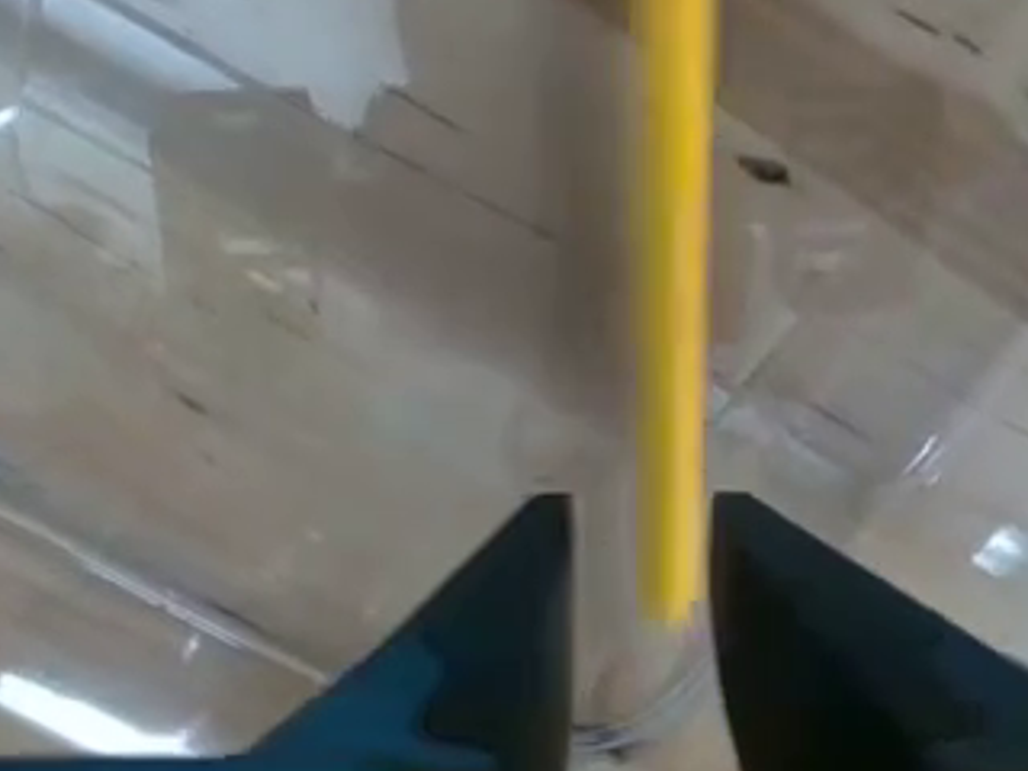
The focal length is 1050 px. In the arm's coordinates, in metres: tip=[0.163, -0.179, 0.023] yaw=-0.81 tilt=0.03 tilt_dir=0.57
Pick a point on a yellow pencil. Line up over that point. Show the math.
Yellow pencil: pixel (679, 313)
Going straight down, the gripper lands at: (632, 417)
Gap right in the image: about 0.006 m
Gap up in the image: about 0.015 m
Image right, in the arm's axes = (cos(yaw), sin(yaw)) = (cos(-0.81), sin(-0.81)) = (0.689, -0.724)
Image up, in the arm's axes = (-sin(yaw), cos(yaw)) = (0.724, 0.689)
Move = gap right * image right + gap up * image up = 0.006 * (0.689, -0.724) + 0.015 * (0.724, 0.689) = (0.015, 0.006) m
Target = tip + move = (0.163, -0.179) + (0.015, 0.006) = (0.178, -0.173) m
Length of the move = sqrt(0.015^2 + 0.006^2) = 0.016 m
Lined up already (within 0.02 m)? 0.016 < 0.02, so yes
